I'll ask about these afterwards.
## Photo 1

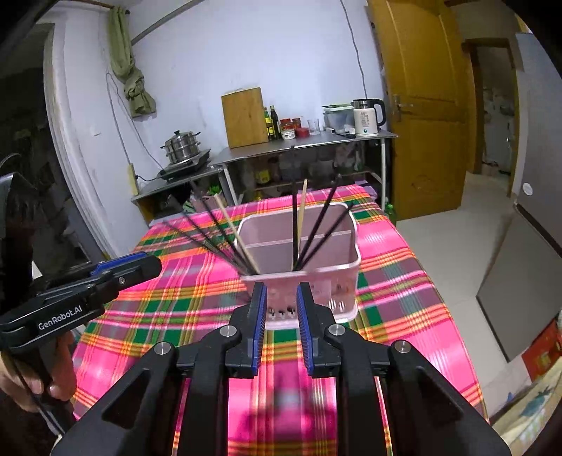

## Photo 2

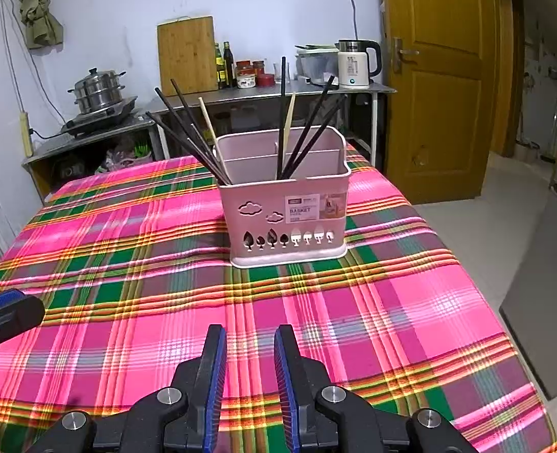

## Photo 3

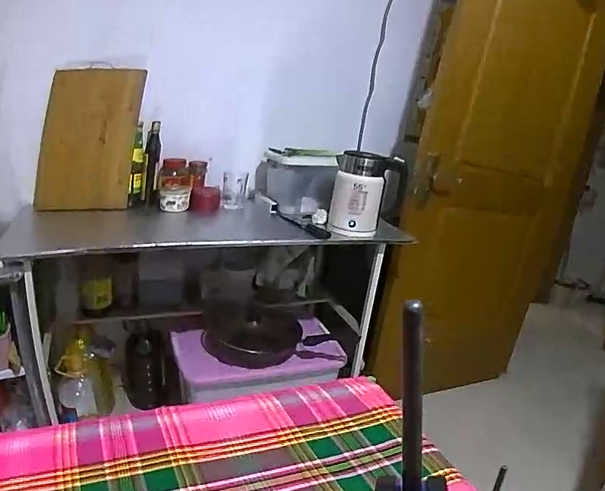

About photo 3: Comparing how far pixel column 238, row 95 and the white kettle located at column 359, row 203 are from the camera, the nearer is the white kettle located at column 359, row 203.
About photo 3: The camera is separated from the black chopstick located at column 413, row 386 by 98 mm.
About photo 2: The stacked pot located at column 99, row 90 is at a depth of 1253 mm.
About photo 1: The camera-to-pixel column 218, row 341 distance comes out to 74 mm.
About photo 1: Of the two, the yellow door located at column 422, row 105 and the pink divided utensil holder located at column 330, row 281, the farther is the yellow door.
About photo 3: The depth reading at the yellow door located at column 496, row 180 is 1608 mm.
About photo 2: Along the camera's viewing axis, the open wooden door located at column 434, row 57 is 1350 mm out.
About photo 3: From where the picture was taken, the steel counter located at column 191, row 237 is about 1207 mm away.
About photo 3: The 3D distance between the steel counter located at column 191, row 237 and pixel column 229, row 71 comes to 639 mm.
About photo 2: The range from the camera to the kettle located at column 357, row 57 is 1246 mm.
